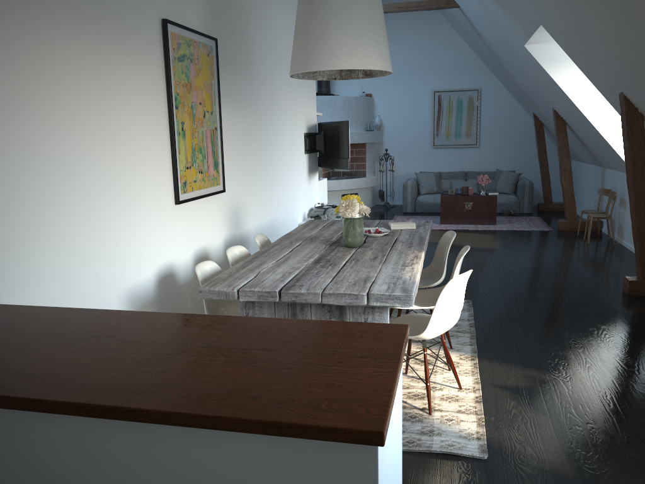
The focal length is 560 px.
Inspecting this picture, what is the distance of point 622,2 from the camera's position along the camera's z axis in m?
3.60

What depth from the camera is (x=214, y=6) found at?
4313mm

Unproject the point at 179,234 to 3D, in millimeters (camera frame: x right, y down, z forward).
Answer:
(-980, -50, 3819)

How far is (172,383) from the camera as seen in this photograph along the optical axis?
1501mm

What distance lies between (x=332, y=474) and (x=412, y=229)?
3.34 metres

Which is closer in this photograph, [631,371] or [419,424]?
[419,424]

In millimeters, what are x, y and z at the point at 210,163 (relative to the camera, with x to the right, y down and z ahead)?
(-848, -594, 4234)

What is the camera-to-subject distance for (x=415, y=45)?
11.6 m

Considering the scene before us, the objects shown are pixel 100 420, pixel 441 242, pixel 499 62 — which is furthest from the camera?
pixel 499 62

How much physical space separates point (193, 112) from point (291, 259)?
129 cm

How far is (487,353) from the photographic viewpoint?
3984mm

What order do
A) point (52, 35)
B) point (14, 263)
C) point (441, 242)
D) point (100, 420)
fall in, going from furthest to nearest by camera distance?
point (441, 242)
point (52, 35)
point (14, 263)
point (100, 420)

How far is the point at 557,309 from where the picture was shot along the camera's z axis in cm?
490

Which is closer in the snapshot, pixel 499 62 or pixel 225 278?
pixel 225 278

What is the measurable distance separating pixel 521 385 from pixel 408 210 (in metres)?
7.67

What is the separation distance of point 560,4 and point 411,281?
314 centimetres

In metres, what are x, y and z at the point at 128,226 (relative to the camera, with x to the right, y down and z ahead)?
(-1.12, -0.09, 3.22)

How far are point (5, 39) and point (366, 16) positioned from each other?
203 cm

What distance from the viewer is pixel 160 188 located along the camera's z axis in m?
3.57

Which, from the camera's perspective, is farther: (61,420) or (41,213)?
(41,213)

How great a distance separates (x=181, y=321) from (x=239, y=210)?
2942 millimetres

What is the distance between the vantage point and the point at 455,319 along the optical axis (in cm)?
319

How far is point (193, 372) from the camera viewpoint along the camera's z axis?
1569mm
